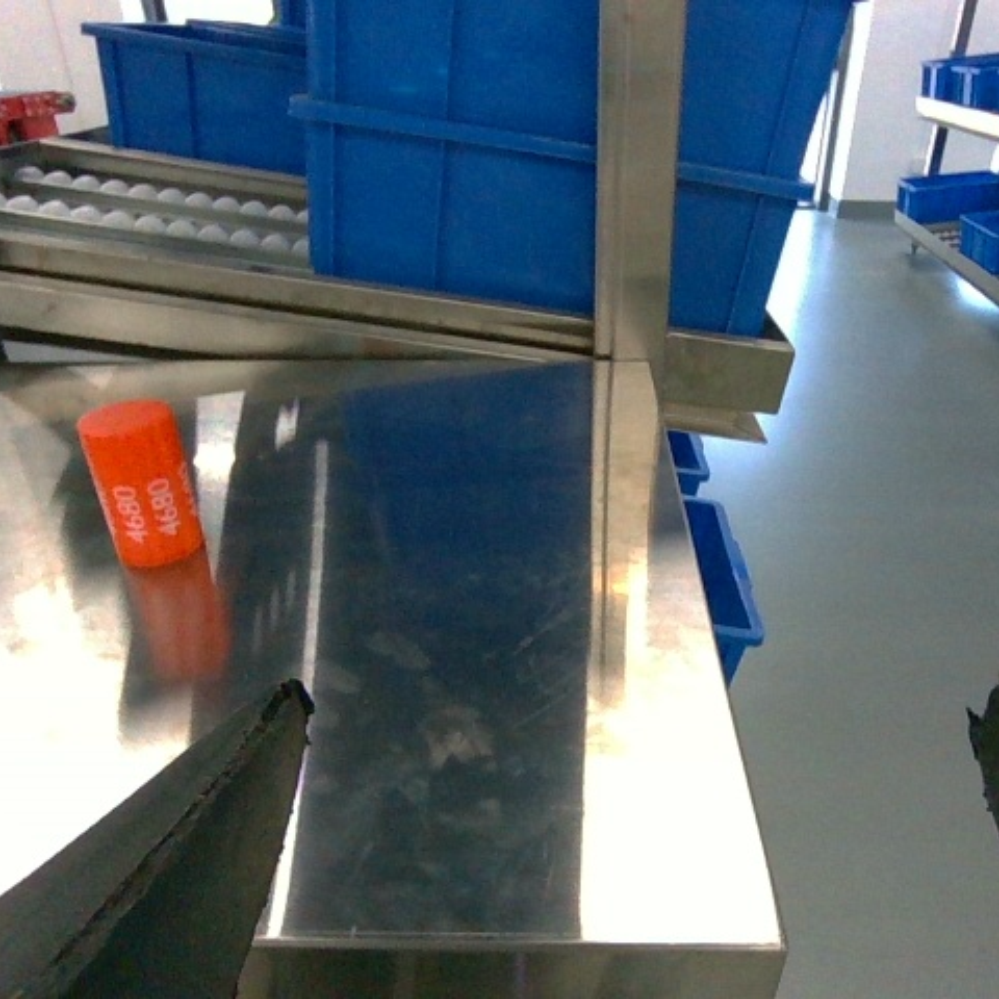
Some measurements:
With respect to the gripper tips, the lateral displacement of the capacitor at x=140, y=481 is 24 cm to the left.
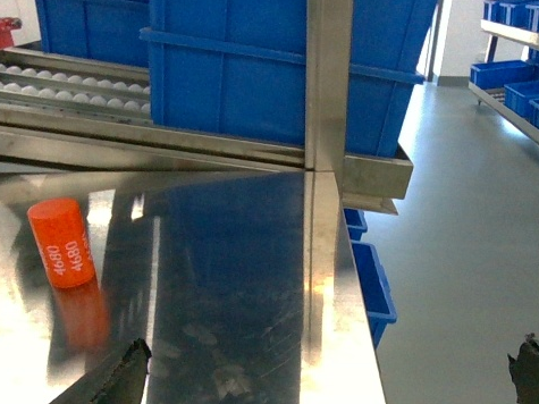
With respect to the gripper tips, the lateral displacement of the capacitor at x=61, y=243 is 23 cm to the left.
